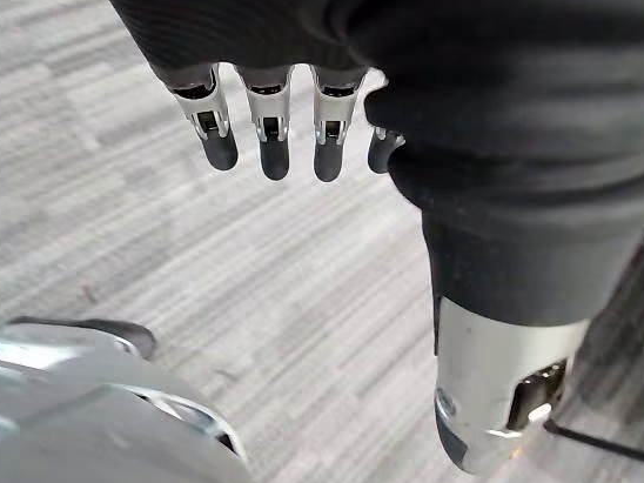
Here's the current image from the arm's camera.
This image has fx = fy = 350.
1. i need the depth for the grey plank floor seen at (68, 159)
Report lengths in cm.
49.9 cm, roughly.
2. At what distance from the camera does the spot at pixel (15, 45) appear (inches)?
It's roughly 19.6 in from the lens.
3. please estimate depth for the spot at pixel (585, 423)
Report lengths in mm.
885 mm from the camera.
